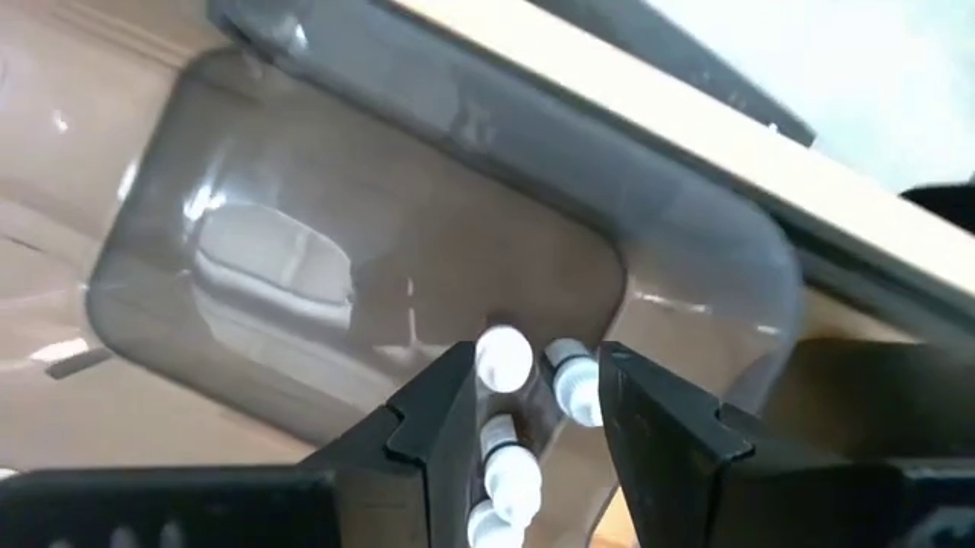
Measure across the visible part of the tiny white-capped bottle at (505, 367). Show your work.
Actual span ≈ 1.8 cm
Endpoints: (505, 326), (505, 391)
Apparent span = 391 - 326 = 65 px
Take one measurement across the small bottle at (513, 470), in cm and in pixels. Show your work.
Actual span ≈ 1.7 cm
Endpoints: (485, 473), (539, 468)
Apparent span = √((539 - 485)² + (473 - 468)²) = 54 px
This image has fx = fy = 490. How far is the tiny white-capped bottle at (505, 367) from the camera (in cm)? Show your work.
Depth = focal length · actual span / apparent span = 490 · 1.8 / 65 = 13.6 cm
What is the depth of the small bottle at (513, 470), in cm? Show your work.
Depth = focal length · actual span / apparent span = 490 · 1.7 / 54 = 15.4 cm
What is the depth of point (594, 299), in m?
0.180
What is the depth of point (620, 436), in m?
0.090
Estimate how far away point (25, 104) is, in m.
0.167
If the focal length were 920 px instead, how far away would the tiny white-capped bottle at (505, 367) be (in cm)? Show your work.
Depth = focal length · actual span / apparent span = 920 · 1.8 / 65 = 25.5 cm
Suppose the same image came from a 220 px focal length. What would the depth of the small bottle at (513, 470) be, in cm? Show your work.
Depth = focal length · actual span / apparent span = 220 · 1.7 / 54 = 6.9 cm
